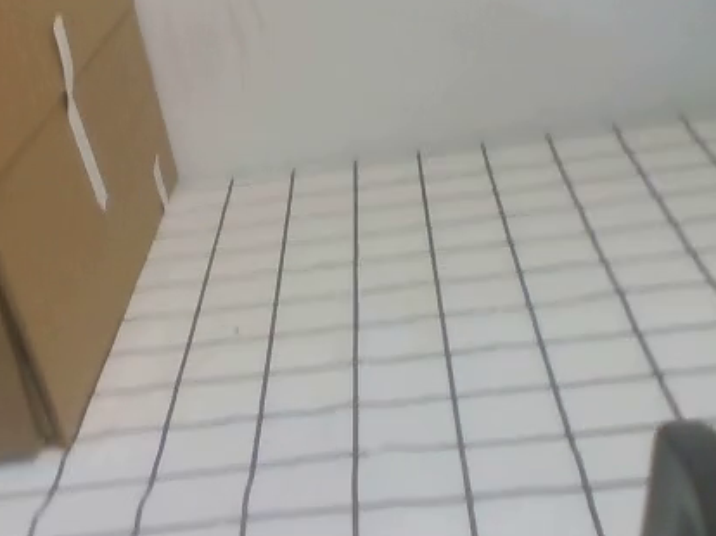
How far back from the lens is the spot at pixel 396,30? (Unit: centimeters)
76.5

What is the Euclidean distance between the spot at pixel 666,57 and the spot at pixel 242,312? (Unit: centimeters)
37.7

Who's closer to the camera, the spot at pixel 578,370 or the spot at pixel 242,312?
spot at pixel 578,370

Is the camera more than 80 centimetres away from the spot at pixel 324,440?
No

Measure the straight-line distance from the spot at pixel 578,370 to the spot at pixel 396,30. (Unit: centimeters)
34.1

